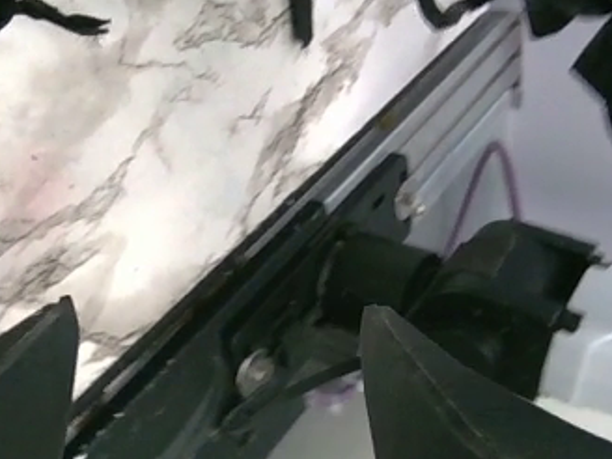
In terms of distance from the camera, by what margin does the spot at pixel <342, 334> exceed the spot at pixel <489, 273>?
6.9 centimeters
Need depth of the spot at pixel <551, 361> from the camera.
35.0 centimeters
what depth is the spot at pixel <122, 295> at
31.6 centimeters
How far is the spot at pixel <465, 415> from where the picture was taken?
9.0 centimeters
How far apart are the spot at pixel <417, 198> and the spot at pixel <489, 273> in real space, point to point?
18.3 centimeters
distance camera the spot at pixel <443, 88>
54.6 centimeters
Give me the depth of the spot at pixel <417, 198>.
54.9 centimeters
